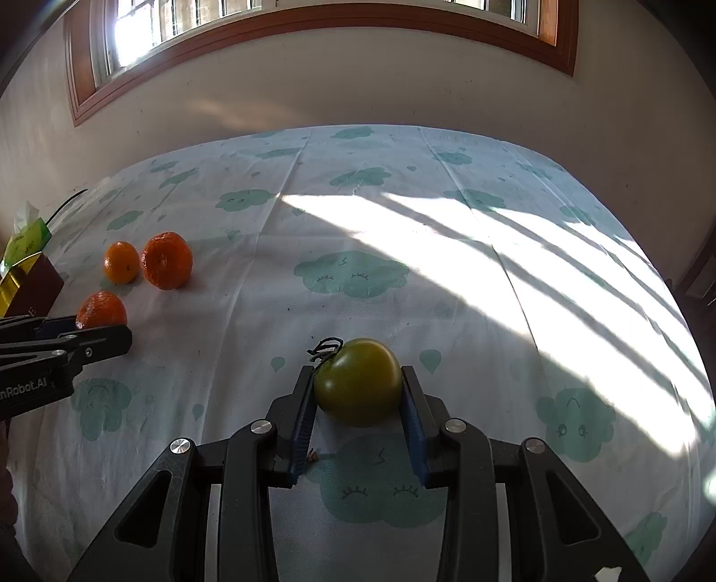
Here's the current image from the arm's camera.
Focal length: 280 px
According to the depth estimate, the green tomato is 4 inches from the camera.
